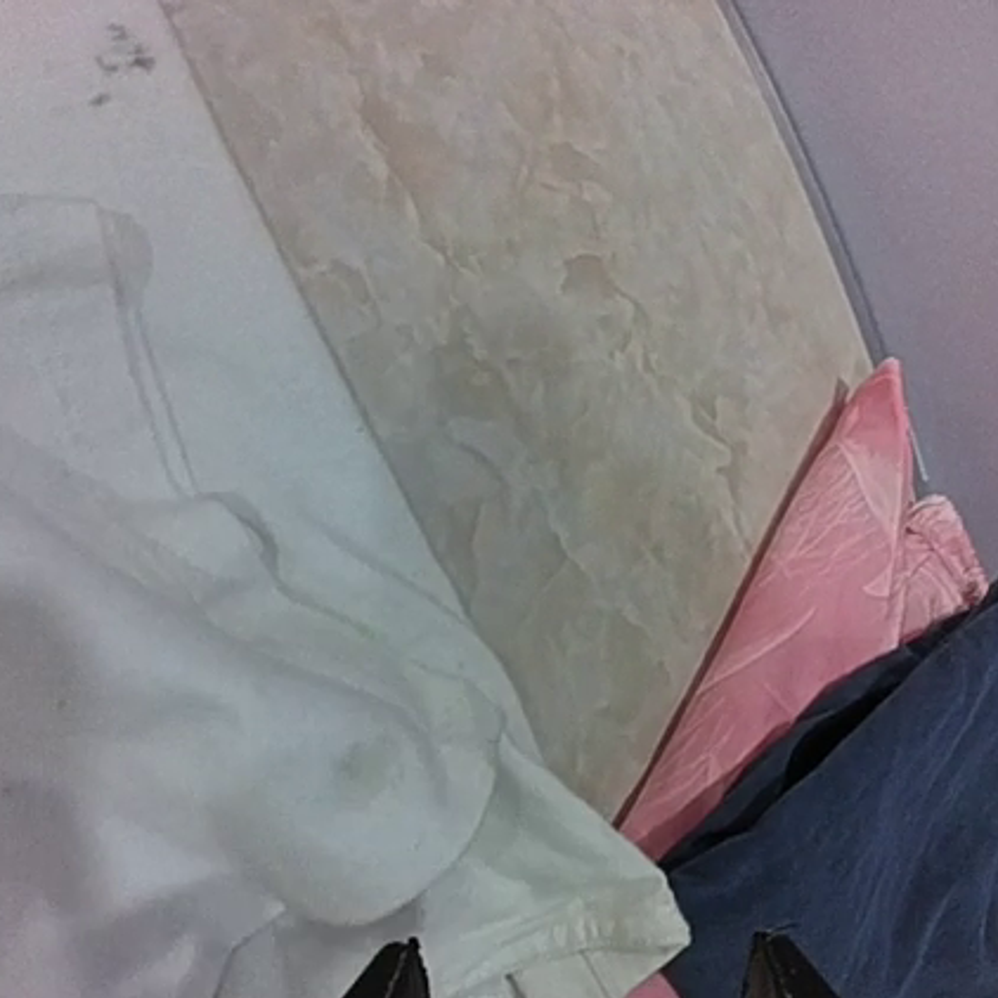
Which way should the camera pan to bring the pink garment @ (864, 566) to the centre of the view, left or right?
Right.

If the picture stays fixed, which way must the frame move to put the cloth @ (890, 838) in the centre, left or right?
Right.

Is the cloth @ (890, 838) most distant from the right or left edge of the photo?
Left.

